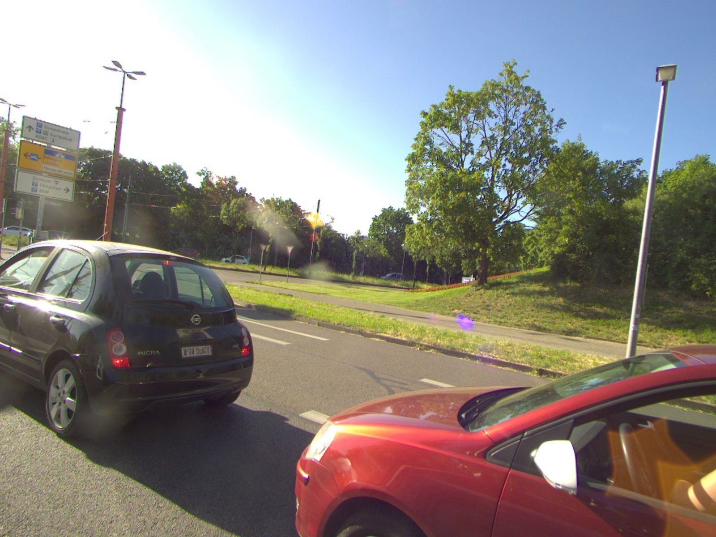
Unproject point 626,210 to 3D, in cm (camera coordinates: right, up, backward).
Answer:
(1402, 289, -2267)

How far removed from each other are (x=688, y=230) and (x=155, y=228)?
6929 centimetres

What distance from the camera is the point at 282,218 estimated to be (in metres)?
48.5

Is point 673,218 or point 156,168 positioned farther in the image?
point 156,168

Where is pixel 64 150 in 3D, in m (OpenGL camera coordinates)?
(-13.67, 5.29, -21.14)

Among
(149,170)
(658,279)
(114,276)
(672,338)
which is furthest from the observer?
(149,170)

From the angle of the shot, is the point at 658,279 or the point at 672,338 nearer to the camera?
the point at 672,338

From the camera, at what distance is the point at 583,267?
66.9ft

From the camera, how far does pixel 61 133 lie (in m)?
20.9

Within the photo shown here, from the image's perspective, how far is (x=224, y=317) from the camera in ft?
13.8

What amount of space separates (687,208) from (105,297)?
21799 millimetres

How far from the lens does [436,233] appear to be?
20.3m

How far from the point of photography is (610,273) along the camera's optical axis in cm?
1944

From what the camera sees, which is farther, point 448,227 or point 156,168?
point 156,168

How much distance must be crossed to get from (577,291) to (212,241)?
6499 centimetres

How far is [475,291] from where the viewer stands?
24.0m

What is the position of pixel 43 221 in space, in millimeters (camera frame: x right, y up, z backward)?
(-45321, 6439, -65300)

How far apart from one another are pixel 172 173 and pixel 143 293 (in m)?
76.4

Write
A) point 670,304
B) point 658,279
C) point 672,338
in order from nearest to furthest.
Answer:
point 672,338 < point 670,304 < point 658,279

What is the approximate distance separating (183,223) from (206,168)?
33.5 feet

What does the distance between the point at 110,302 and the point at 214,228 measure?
74587 millimetres

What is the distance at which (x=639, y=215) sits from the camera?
19.5m

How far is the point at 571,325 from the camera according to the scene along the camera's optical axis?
16.4 metres
